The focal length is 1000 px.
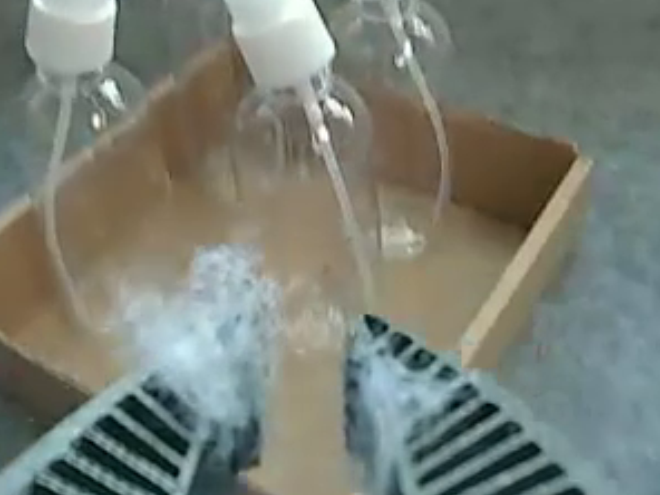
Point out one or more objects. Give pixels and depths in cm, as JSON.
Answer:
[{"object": "box", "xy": [531, 259], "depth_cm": 28.2}]

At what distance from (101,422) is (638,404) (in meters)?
0.222

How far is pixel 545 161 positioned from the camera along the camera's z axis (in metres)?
0.335

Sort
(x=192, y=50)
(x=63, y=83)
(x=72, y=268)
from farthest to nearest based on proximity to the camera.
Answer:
(x=192, y=50)
(x=72, y=268)
(x=63, y=83)

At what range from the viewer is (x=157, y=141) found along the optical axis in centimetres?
35.5

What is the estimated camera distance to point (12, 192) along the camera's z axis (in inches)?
14.80

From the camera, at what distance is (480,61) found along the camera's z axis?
0.408 meters

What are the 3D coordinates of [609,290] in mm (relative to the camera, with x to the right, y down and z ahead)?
(89, 14, 323)

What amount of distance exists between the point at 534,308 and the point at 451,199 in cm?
5.7

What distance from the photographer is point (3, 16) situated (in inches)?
17.94

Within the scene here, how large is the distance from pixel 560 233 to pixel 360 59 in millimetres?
80

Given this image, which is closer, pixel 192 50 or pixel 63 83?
pixel 63 83

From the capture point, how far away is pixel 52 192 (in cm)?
29.7

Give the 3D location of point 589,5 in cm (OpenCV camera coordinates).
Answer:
(11.1, -10.3, 42.6)

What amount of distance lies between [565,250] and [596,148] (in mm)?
61

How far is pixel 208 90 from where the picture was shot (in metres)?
0.365

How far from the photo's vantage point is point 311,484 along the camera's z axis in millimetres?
285
